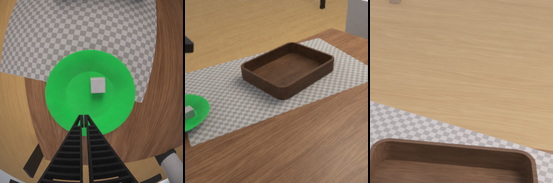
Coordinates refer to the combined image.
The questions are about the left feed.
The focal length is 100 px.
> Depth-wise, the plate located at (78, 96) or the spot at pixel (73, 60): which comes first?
the spot at pixel (73, 60)
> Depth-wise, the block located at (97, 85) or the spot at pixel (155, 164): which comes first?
the block located at (97, 85)
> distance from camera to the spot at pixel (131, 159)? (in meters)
approximately 0.243 m
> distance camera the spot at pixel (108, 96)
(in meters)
approximately 0.181 m
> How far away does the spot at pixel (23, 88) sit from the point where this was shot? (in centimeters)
approximately 98.7 cm
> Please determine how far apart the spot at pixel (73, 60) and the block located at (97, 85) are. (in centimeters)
approximately 5.6 cm
